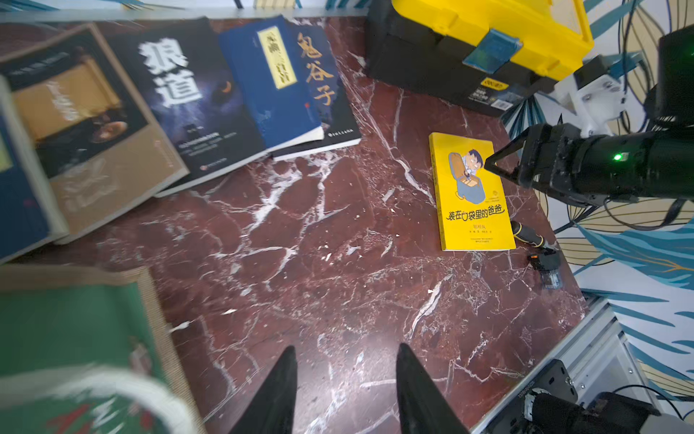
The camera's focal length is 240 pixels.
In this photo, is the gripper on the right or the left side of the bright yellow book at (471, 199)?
left
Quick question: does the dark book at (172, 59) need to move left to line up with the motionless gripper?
No.
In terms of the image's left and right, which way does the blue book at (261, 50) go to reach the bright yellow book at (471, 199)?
right
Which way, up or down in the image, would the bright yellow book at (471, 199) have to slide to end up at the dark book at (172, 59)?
up
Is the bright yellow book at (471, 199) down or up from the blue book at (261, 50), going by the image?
down
